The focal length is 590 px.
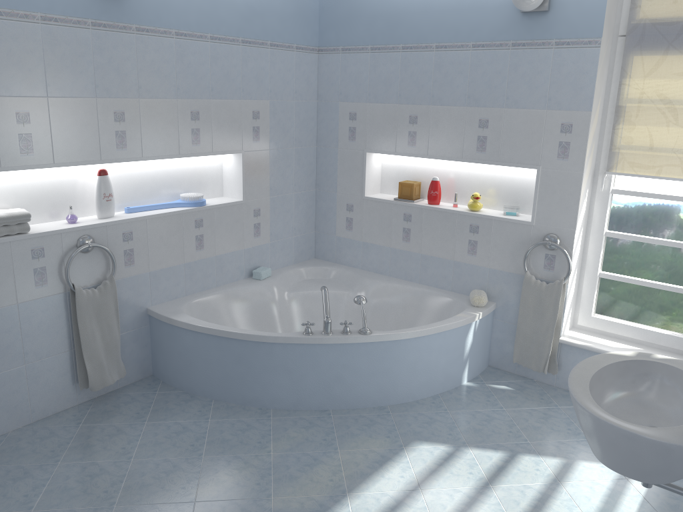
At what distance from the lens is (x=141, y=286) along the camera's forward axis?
3.50 m

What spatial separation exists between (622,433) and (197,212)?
279 centimetres

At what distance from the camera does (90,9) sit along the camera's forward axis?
296 centimetres

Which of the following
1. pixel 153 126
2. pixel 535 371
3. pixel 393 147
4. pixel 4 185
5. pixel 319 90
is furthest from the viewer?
pixel 319 90

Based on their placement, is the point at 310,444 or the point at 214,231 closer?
the point at 310,444

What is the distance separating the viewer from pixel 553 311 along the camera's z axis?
352 centimetres

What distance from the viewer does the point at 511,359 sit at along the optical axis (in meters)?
3.83

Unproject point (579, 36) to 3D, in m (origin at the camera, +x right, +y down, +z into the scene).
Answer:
(1.29, -1.20, 3.22)

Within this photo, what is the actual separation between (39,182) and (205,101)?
3.52ft

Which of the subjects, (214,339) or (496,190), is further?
(496,190)

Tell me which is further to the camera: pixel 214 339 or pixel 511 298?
pixel 511 298

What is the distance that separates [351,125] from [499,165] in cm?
117

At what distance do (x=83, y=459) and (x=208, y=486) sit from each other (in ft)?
2.18

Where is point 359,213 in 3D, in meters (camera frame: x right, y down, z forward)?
(0.13, -0.31, 4.38)

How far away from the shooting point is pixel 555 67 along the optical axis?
3322mm

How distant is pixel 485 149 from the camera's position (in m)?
3.67

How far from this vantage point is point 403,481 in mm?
2733

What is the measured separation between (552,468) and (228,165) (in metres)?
2.70

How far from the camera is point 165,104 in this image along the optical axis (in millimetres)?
3398

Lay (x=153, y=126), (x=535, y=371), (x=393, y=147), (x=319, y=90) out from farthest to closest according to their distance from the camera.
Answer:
(x=319, y=90) → (x=393, y=147) → (x=535, y=371) → (x=153, y=126)

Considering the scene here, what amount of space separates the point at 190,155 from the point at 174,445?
169cm

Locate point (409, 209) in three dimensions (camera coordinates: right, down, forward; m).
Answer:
(0.47, -0.33, 4.10)

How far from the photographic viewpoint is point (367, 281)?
4.24m
